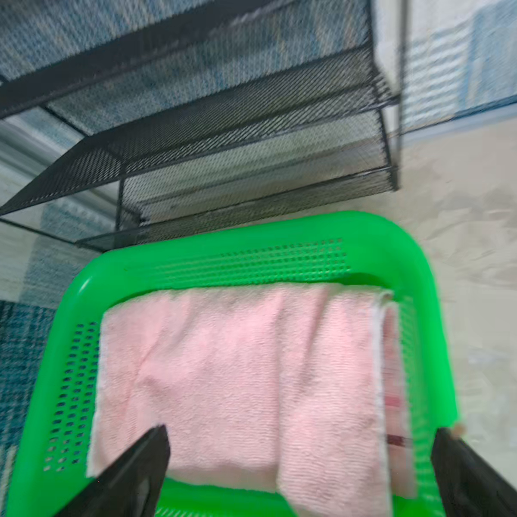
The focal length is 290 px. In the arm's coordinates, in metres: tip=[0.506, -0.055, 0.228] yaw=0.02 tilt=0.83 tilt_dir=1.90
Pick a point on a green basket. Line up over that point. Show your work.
Green basket: at (347, 246)
Going straight down, the gripper lands at: (362, 373)
Error right in the image ≈ -0.002 m
Error up in the image ≈ 0.102 m
Image right, in the arm's axes = (cos(yaw), sin(yaw)) = (cos(0.02), sin(0.02)) = (1.000, 0.020)
Image up, in the arm's axes = (-sin(yaw), cos(yaw)) = (-0.020, 1.000)
Move = error right * image right + error up * image up = -0.002 * (1.000, 0.020) + 0.102 * (-0.020, 1.000) = (-0.004, 0.102) m
Goal = tip + move = (0.506, -0.055) + (-0.004, 0.102) = (0.502, 0.047) m
Distance to move = sqrt((-0.004)^2 + 0.102^2) = 0.102 m
Already lined up (within 0.02 m)? 0.102 >= 0.02, so no
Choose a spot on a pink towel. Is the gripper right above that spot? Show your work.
Pink towel: at (254, 367)
Going straight down, the gripper lands at: (362, 373)
Error right in the image ≈ -0.110 m
Error up in the image ≈ 0.004 m
Image right, in the arm's axes = (cos(yaw), sin(yaw)) = (cos(0.02), sin(0.02)) = (1.000, 0.020)
Image up, in the arm's axes = (-sin(yaw), cos(yaw)) = (-0.020, 1.000)
Move = error right * image right + error up * image up = -0.110 * (1.000, 0.020) + 0.004 * (-0.020, 1.000) = (-0.110, 0.002) m
Goal = tip + move = (0.506, -0.055) + (-0.110, 0.002) = (0.396, -0.053) m
Distance to move = sqrt((-0.110)^2 + 0.002^2) = 0.110 m
Lined up (within 0.02 m)? 0.110 >= 0.02, so no
